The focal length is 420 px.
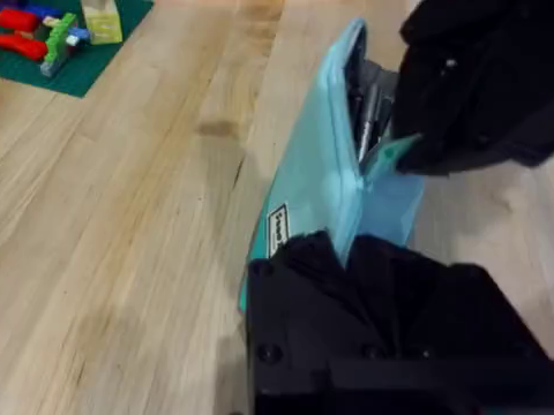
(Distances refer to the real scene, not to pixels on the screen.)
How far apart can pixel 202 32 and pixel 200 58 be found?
4.2cm

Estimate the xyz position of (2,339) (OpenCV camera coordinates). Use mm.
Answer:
(-158, 77, 230)

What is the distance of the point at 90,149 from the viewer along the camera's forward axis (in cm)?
31.8

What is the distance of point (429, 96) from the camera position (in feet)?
0.654

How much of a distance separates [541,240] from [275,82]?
251mm

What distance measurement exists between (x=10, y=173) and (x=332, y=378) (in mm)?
298

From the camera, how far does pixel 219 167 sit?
32.6 cm

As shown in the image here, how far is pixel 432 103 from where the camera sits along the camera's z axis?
0.198 m

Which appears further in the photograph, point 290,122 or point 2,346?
point 290,122

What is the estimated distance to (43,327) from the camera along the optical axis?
0.777 feet

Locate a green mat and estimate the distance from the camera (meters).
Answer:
(80, 78), 0.360 meters

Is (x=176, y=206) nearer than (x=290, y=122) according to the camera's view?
Yes

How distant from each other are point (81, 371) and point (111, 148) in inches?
6.69

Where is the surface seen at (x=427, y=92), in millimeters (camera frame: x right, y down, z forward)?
(69, -53, 200)

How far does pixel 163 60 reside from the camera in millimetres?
391

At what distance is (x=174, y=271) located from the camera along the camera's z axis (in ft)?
0.886

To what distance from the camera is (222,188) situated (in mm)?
315

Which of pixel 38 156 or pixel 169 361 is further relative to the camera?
pixel 38 156
